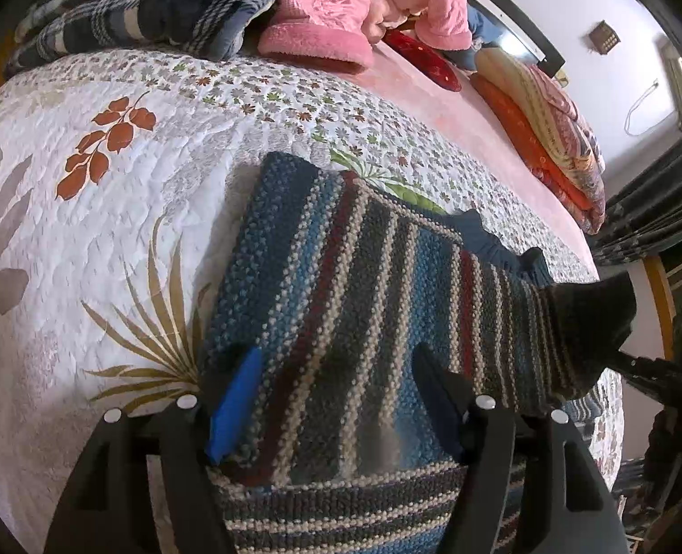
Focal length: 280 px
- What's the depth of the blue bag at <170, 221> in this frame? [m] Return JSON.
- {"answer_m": null}
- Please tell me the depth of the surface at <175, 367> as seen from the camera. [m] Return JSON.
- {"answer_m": 0.106}
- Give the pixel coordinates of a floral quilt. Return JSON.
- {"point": [110, 236]}
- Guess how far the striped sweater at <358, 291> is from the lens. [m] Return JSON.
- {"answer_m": 0.153}
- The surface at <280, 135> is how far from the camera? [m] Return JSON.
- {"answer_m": 0.189}
